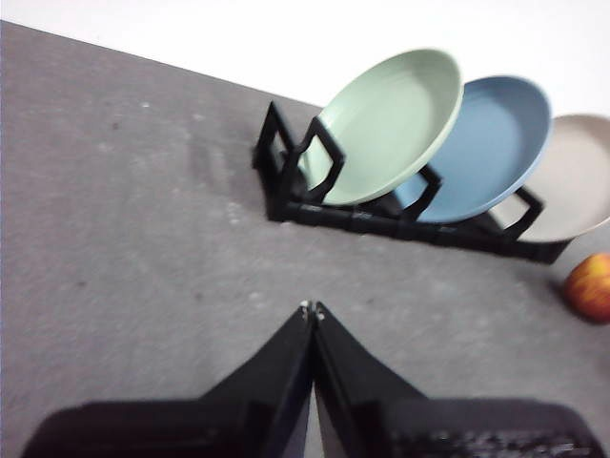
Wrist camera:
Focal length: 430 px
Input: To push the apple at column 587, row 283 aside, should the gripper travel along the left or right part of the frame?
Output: right
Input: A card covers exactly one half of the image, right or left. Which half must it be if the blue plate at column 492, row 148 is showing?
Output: left
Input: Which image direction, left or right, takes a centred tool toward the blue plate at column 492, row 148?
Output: right
